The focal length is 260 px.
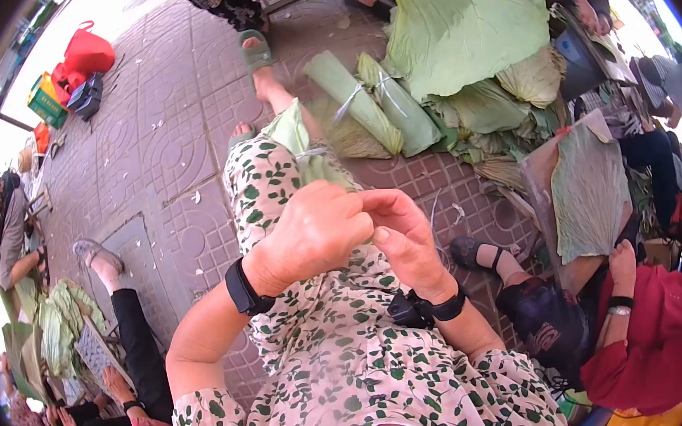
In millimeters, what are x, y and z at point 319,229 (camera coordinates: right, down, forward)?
(-18, 13, 212)

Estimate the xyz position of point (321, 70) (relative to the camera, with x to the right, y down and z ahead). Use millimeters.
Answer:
(-65, -453, 715)

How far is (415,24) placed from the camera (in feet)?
1.576

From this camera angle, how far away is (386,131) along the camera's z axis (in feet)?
2.160

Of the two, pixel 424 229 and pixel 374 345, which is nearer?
pixel 424 229

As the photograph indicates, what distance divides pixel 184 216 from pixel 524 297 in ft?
3.021

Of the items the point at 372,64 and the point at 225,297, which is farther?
the point at 372,64

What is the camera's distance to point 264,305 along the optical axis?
0.242 meters

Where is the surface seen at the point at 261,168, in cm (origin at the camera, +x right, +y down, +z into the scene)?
(-10.2, -5.8, 31.3)

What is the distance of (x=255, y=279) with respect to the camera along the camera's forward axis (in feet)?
0.767

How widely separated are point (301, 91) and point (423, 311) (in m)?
0.717

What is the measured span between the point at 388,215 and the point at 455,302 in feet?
0.444

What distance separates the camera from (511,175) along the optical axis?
63.8cm

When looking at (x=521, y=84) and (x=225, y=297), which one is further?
(x=521, y=84)

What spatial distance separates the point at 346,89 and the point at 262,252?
61.3 centimetres

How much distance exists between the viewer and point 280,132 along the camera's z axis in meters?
0.539

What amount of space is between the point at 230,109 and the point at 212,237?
415 millimetres

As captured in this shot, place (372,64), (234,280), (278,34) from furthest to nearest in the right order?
1. (278,34)
2. (372,64)
3. (234,280)

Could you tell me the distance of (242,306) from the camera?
0.738ft

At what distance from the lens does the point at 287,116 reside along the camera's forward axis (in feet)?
1.817

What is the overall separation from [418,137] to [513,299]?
0.495 meters

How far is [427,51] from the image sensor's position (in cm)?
52.1

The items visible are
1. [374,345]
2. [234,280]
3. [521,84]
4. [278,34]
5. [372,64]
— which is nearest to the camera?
[234,280]
